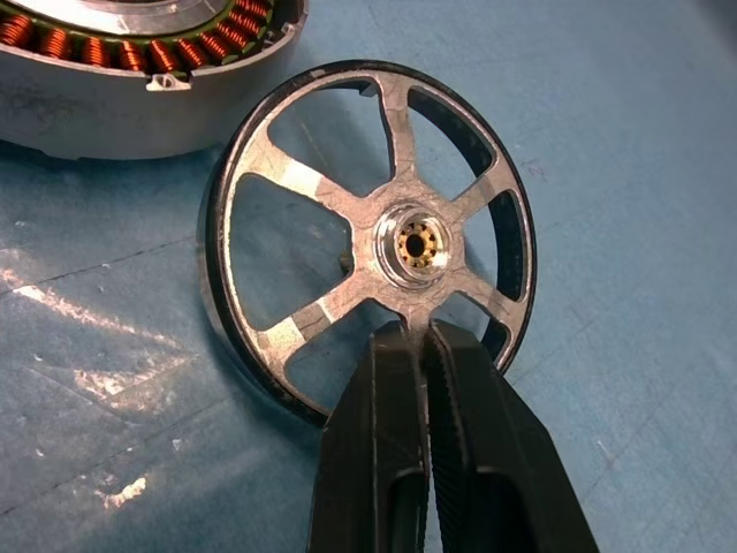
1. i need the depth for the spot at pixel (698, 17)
Approx. 35.2 cm
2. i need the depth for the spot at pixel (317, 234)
Approx. 12.5 cm
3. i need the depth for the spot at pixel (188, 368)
Approx. 9.9 cm
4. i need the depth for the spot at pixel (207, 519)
Approx. 9.1 cm
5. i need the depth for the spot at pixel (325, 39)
Approx. 15.5 cm
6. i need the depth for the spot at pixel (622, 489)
Approx. 14.7 cm
